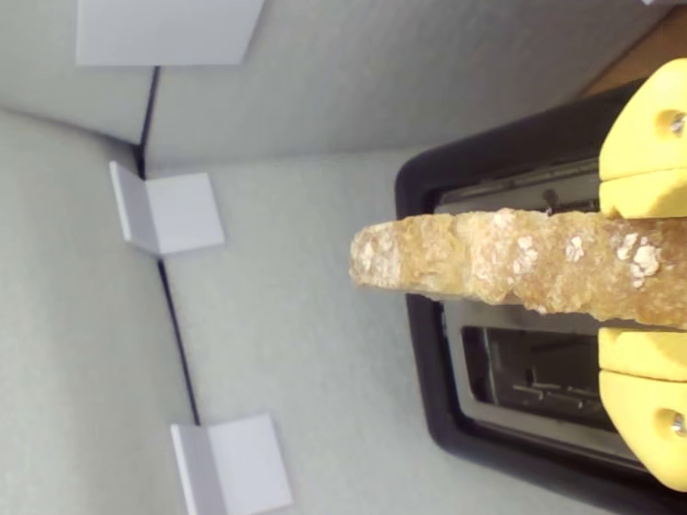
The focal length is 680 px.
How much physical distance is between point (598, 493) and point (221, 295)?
1.067 feet

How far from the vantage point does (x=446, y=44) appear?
54.0cm

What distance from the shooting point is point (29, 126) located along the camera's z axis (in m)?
0.49

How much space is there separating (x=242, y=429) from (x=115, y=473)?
14.9cm

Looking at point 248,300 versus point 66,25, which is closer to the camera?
point 66,25

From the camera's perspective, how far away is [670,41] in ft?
1.92

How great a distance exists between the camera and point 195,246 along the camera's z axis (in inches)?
23.76

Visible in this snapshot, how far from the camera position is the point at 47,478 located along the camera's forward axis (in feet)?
1.27

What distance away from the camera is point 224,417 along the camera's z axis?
1.868ft

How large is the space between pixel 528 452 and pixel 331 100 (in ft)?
1.01

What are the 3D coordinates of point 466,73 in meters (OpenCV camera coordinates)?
(0.098, -0.149, 0.587)

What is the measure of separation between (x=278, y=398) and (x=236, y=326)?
7.4 centimetres

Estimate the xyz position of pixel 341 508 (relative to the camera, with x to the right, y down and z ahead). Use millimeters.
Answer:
(-1, 209, 571)

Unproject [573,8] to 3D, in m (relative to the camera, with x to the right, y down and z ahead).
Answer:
(0.163, -0.179, 0.536)

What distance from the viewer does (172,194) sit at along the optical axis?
0.61 m

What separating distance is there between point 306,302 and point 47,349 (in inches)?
10.16

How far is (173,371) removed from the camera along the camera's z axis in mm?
545

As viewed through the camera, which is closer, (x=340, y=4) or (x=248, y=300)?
(x=340, y=4)

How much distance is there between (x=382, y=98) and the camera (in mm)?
595

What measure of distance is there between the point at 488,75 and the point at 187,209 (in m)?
0.28

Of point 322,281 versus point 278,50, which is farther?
point 322,281
